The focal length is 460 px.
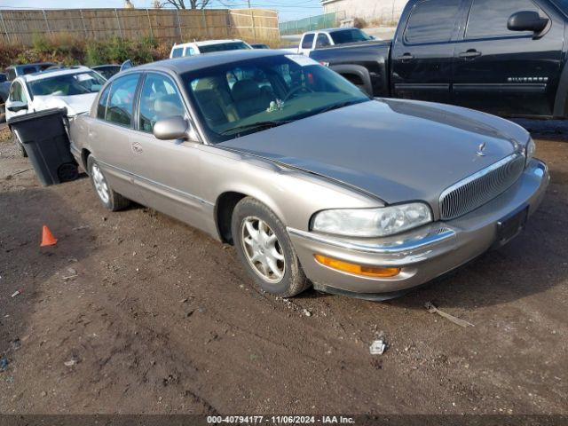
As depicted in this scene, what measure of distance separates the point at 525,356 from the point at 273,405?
1402 mm

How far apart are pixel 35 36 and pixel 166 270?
31.7 metres

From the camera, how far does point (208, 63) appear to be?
157 inches

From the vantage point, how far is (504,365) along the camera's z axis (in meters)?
2.47

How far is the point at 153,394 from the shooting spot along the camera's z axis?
2.58 meters

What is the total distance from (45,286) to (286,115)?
2.53 metres

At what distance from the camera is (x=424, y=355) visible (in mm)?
2623

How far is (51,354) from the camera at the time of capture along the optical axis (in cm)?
303

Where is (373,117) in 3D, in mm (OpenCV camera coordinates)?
(706, -755, 3621)

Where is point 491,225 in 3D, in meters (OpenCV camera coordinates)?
(1.24, 0.08, 2.73)

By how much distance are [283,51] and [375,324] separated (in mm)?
2779

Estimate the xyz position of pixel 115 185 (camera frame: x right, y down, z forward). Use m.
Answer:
(-1.83, -0.30, 4.98)

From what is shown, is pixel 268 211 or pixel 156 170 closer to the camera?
pixel 268 211

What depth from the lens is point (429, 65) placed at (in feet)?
20.9

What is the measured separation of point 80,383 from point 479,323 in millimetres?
2446

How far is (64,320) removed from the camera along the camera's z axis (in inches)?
133

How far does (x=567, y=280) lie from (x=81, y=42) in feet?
113

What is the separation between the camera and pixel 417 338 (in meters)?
2.76

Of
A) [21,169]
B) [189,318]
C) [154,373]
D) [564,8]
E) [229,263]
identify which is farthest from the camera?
[21,169]

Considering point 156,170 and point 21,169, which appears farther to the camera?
point 21,169

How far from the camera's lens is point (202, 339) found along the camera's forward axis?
118 inches

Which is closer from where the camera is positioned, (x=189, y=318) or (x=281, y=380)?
(x=281, y=380)

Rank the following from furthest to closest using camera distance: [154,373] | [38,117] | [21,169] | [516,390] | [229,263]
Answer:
[21,169], [38,117], [229,263], [154,373], [516,390]
